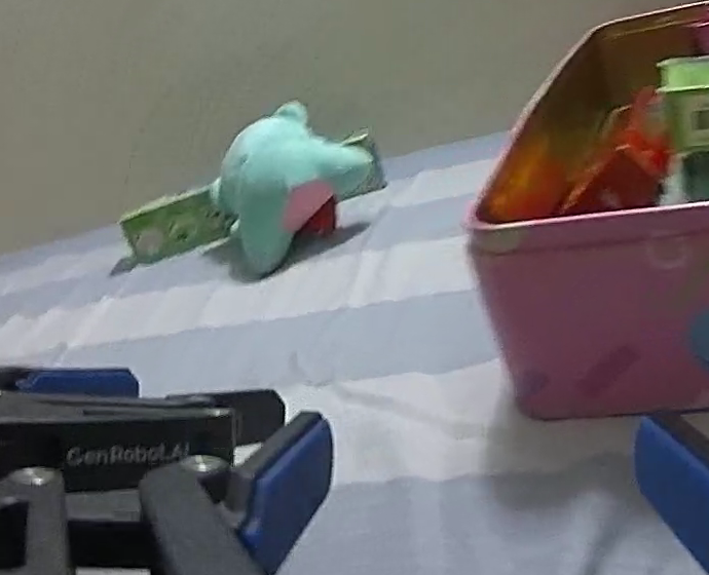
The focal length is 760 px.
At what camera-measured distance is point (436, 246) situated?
0.379 meters

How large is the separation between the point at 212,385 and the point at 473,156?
24.7 cm

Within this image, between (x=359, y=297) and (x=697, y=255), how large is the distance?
8.01 inches

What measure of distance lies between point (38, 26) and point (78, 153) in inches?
4.79

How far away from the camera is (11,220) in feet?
2.388

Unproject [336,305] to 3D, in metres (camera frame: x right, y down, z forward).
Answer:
(-0.009, 0.009, 0.365)

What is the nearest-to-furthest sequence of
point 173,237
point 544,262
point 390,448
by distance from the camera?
point 544,262 → point 390,448 → point 173,237

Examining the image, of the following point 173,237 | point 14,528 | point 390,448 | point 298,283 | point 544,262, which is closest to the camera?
point 14,528

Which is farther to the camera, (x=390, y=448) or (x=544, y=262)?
(x=390, y=448)

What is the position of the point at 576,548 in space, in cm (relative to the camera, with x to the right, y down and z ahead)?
(5.5, 6.8, 18.2)

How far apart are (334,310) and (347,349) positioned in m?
0.040

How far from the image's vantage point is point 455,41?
50.8cm

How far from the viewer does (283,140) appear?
17.44 inches

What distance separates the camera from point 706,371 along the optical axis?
0.195 meters

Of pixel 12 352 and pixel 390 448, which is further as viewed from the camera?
pixel 12 352

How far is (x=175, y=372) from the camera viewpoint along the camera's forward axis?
0.370m

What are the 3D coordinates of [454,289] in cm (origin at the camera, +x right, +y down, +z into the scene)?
(4.4, 0.1, 33.3)

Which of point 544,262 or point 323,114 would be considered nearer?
point 544,262

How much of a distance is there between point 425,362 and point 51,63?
499 mm

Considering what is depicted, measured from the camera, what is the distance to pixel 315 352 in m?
0.332

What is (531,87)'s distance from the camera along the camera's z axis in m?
0.504

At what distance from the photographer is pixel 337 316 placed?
352mm

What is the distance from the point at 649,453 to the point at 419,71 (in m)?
0.449
